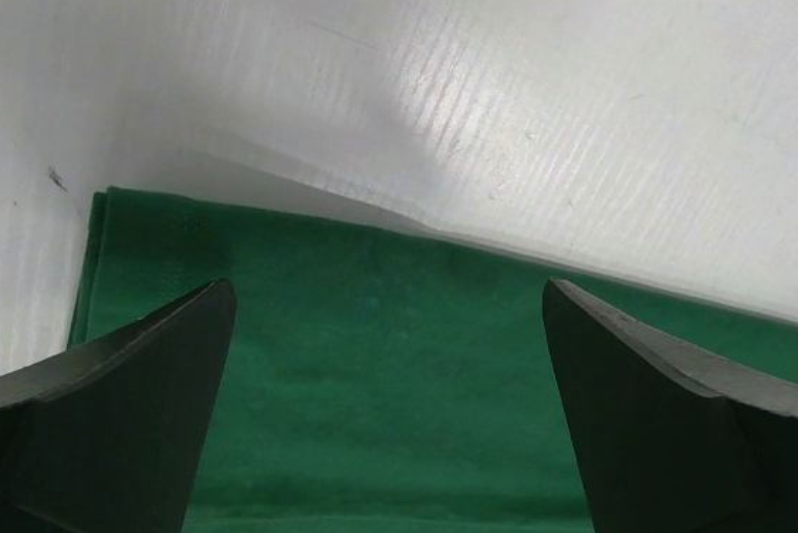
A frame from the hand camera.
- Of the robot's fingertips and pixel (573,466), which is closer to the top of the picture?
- The robot's fingertips are closer to the top edge than pixel (573,466).
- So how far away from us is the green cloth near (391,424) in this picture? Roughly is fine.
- 22 centimeters from the camera.
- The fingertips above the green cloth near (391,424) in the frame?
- Yes.
